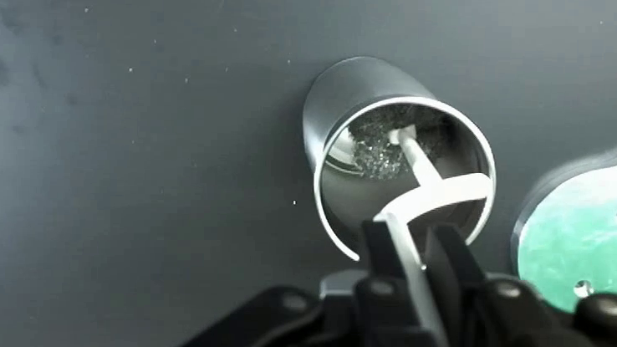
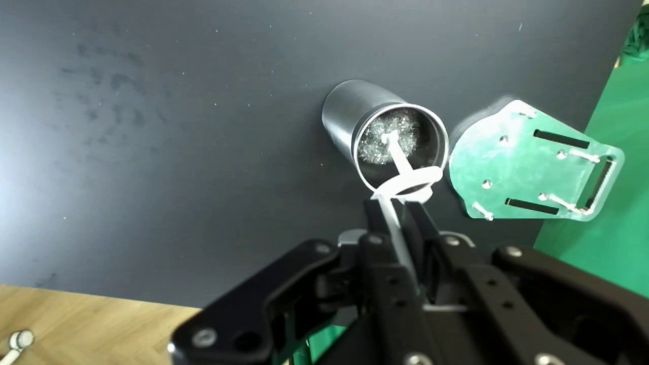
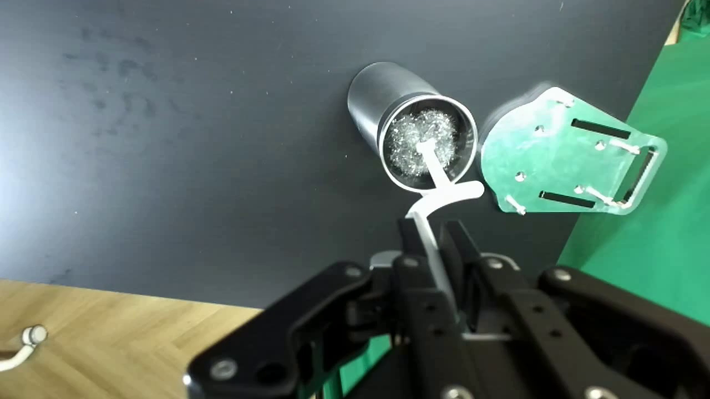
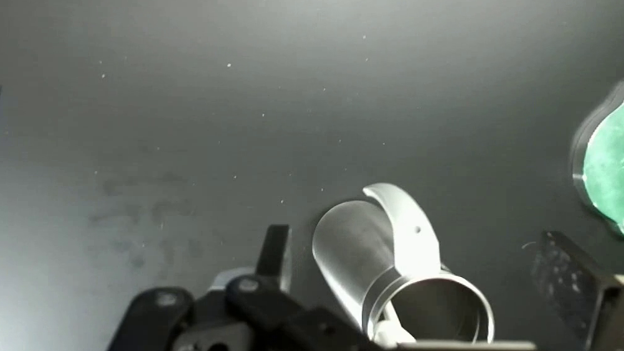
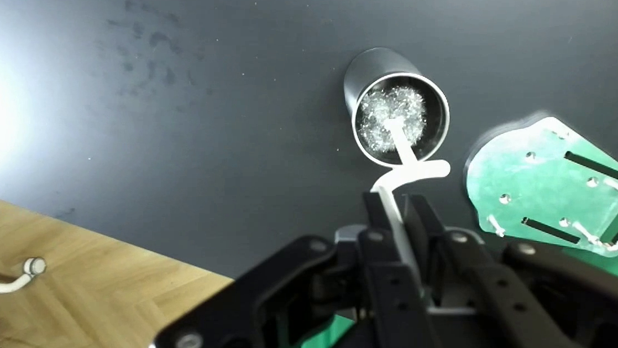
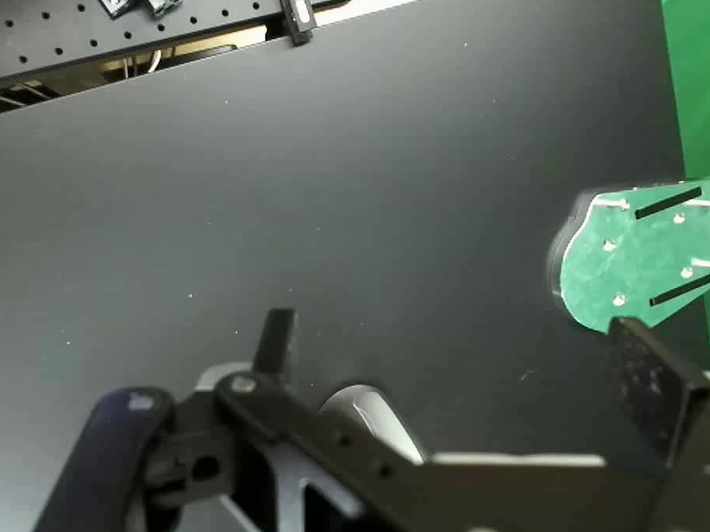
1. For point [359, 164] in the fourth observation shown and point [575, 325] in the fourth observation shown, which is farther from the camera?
point [359, 164] in the fourth observation shown
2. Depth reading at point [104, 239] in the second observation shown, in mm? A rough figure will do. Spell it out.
five hundred sixty-six millimetres
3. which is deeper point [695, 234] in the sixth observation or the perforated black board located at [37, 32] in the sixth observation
point [695, 234] in the sixth observation
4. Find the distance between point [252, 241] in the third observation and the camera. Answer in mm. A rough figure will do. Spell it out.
six hundred twenty millimetres
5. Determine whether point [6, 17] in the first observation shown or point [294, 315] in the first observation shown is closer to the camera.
point [294, 315] in the first observation shown
